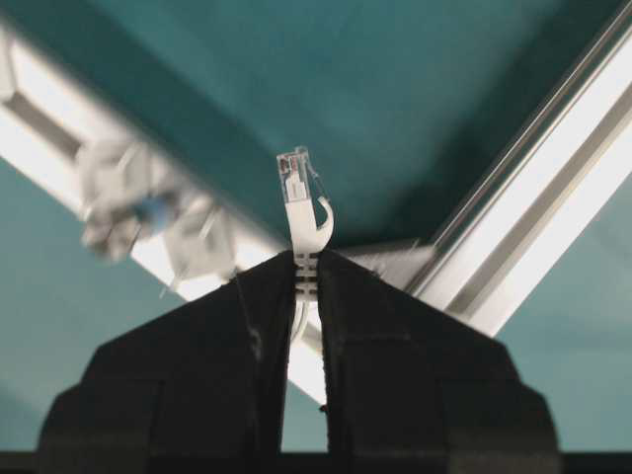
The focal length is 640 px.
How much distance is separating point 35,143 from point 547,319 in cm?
18.8

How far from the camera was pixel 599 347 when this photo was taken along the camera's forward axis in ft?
0.792

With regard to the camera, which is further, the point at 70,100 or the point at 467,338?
the point at 70,100

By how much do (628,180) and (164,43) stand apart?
177 mm

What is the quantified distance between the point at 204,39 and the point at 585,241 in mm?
157

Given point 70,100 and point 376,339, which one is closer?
point 376,339

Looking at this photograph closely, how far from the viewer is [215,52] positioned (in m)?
0.228

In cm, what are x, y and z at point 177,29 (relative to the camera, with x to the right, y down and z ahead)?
(-4.8, -7.7, 22.7)

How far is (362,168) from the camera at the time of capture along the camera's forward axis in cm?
23.3

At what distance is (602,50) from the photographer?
217 millimetres

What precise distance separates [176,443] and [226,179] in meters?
0.168

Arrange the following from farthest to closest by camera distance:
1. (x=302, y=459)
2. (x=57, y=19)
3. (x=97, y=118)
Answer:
(x=57, y=19) → (x=97, y=118) → (x=302, y=459)

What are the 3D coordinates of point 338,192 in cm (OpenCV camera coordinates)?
(1.0, -2.0, 23.3)

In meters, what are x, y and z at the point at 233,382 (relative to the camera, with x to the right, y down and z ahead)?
(-0.010, 0.017, 0.079)

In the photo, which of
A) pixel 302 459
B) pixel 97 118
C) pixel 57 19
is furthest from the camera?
pixel 57 19

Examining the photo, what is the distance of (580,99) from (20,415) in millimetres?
225

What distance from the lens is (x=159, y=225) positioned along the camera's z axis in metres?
0.175

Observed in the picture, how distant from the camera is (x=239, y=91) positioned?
0.754 ft

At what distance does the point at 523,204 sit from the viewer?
8.27 inches

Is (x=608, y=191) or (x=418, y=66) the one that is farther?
(x=418, y=66)

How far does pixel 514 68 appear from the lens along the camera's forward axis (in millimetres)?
233

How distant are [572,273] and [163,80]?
165 mm

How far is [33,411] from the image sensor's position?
9.27 inches
